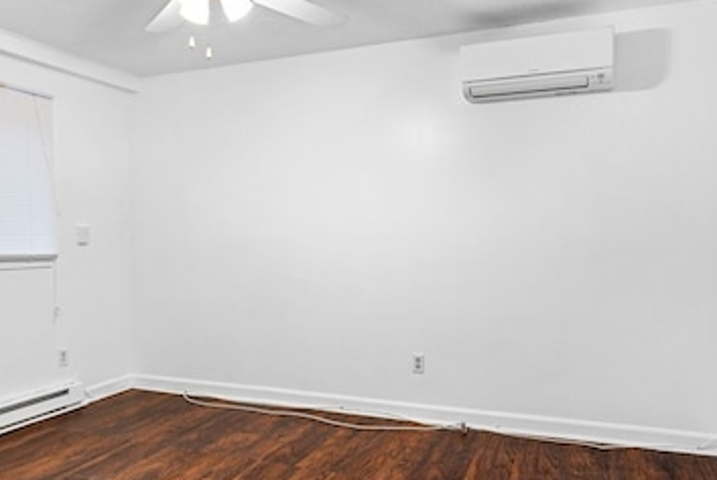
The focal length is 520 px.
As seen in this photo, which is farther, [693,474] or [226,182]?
[226,182]

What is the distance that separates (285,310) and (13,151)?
6.45 feet

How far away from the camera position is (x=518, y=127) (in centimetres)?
299

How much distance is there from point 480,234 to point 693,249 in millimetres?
1105

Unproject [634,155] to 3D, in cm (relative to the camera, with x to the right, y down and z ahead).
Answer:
(149, -46, 276)

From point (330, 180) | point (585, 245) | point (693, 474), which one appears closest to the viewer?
point (693, 474)

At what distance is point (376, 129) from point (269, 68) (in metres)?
0.93

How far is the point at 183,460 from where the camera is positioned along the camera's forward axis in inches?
109

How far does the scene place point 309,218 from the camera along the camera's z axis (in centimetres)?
354

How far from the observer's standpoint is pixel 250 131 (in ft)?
12.1

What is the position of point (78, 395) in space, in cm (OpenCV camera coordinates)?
(-191, 106, 368)

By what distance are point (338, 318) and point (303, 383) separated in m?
0.53

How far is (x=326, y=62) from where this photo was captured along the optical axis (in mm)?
3459

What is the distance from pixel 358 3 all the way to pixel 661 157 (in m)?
1.79

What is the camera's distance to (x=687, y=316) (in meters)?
2.70

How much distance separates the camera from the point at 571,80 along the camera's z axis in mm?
2686

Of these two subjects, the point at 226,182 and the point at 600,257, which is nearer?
the point at 600,257

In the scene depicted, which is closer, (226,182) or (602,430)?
(602,430)

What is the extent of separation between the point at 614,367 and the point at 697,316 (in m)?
0.50

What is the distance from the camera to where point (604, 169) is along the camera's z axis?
2.83 m

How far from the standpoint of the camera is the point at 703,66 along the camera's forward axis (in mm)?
2633

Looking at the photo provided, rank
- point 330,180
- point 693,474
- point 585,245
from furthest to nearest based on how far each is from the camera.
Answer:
point 330,180 → point 585,245 → point 693,474

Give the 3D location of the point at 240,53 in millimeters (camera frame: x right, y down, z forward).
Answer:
(-782, -1247, 3513)
